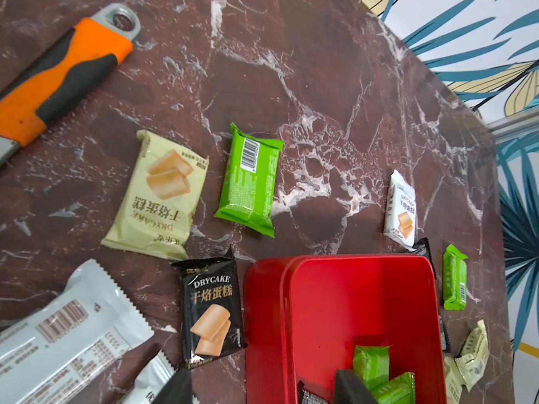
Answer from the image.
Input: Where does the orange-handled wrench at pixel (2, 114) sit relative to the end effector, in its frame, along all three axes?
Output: 13.6 centimetres to the left, then 7.4 centimetres up, then 9.0 centimetres forward.
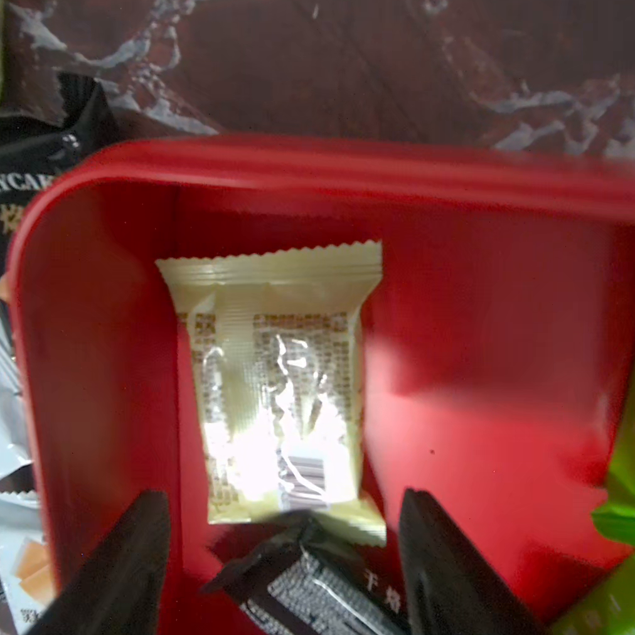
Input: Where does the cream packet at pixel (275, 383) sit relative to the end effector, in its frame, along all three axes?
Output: 0.2 centimetres to the left, then 1.5 centimetres up, then 2.3 centimetres forward.
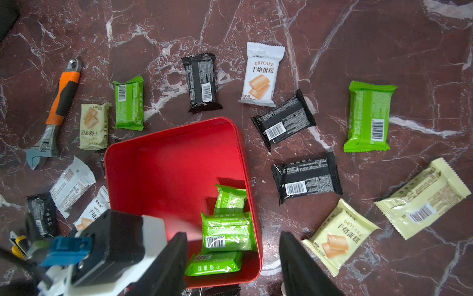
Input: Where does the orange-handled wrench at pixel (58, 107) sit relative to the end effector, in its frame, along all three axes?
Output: 31.1 centimetres to the left, then 1.2 centimetres up, then 22.6 centimetres forward.
